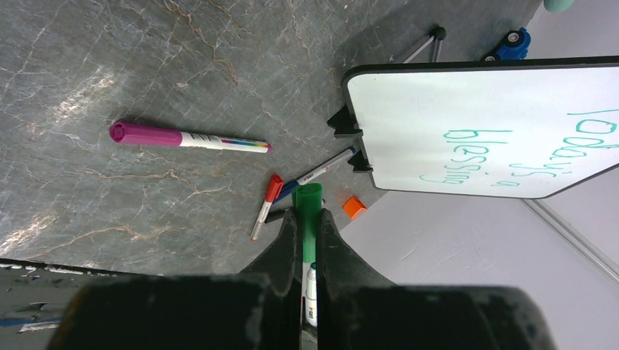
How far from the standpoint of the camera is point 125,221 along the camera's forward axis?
258 mm

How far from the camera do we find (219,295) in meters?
0.034

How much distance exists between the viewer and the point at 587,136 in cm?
30.0

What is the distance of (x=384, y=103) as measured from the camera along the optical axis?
289 mm

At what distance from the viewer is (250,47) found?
0.681 ft

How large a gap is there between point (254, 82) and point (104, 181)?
123 mm

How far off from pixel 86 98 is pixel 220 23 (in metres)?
0.082

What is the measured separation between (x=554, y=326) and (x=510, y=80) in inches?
32.46

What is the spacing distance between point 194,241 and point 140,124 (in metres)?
0.199

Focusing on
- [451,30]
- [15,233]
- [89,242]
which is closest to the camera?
[15,233]

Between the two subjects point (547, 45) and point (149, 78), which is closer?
point (149, 78)

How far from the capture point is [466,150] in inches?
14.60

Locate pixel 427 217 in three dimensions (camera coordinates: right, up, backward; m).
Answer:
(0.334, -0.121, -0.890)

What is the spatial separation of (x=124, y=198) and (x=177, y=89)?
0.099 m

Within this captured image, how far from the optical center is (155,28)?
6.32 inches

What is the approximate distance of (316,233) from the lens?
0.115 metres

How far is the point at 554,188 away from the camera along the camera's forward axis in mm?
472

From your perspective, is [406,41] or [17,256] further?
[406,41]

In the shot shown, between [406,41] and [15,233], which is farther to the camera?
[406,41]

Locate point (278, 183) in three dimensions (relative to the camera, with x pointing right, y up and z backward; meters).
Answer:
(-0.035, -0.010, -0.365)

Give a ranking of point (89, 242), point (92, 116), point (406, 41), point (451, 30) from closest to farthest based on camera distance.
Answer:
1. point (92, 116)
2. point (89, 242)
3. point (406, 41)
4. point (451, 30)

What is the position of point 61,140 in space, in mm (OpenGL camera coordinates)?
(-135, 19, -174)

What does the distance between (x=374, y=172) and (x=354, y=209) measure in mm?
173
